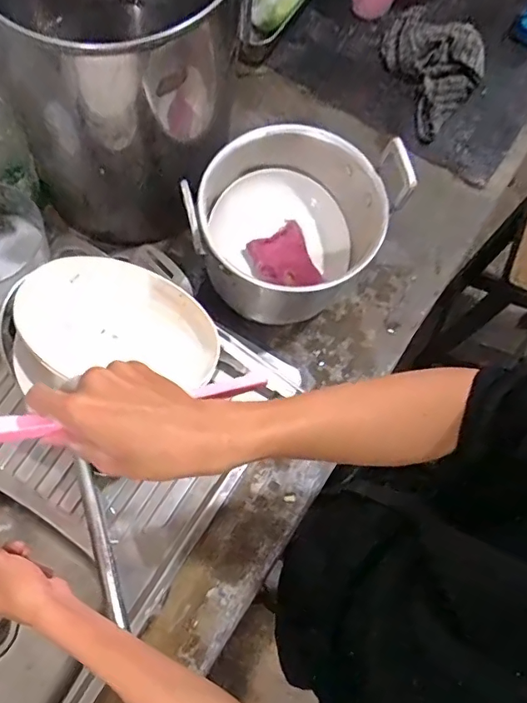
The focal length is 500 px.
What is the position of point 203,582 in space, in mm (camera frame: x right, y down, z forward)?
(-75, 287, 567)

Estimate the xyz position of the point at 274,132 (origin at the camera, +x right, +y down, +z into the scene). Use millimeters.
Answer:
(2, -245, 672)

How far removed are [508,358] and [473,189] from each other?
0.867 m

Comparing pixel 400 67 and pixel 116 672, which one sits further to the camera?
pixel 400 67

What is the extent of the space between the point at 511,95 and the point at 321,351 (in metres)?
0.483

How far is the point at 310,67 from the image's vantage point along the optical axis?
2.875ft

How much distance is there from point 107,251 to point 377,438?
1.641 feet

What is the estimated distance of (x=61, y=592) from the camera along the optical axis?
16.03 inches

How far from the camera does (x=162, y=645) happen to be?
0.526 metres

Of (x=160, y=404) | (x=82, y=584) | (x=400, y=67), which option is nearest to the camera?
(x=160, y=404)

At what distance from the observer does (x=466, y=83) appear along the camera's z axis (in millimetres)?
867

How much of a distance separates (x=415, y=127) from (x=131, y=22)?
41.9 cm

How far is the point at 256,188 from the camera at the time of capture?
713mm

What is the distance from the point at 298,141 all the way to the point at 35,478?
523 mm

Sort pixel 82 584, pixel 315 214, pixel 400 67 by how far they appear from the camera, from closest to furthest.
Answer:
1. pixel 82 584
2. pixel 315 214
3. pixel 400 67

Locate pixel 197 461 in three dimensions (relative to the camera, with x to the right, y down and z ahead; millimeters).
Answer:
(-45, 75, 320)

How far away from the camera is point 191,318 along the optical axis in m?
0.581

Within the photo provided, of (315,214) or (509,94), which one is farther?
(509,94)

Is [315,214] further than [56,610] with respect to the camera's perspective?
Yes

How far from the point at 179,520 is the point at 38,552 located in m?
0.231

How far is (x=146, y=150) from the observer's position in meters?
0.615

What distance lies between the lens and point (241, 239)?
0.699 m

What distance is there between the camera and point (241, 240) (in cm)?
69.9
